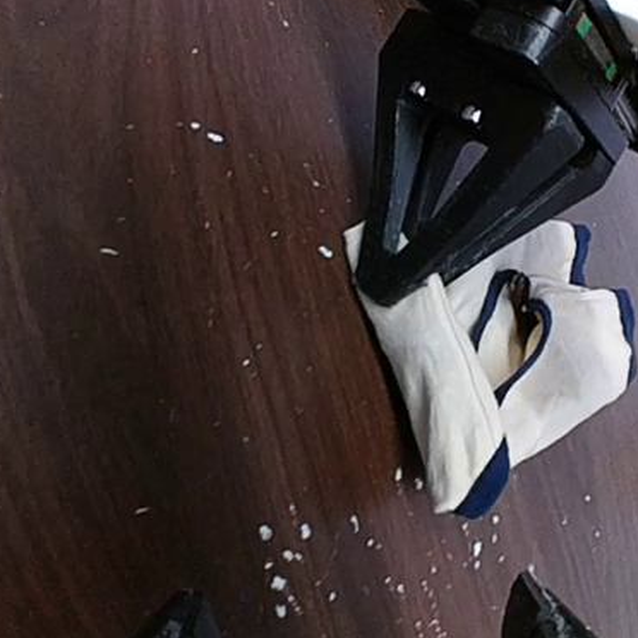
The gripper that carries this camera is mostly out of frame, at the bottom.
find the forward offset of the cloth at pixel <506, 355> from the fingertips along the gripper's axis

0.128 m.

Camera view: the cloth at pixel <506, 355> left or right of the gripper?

Right.

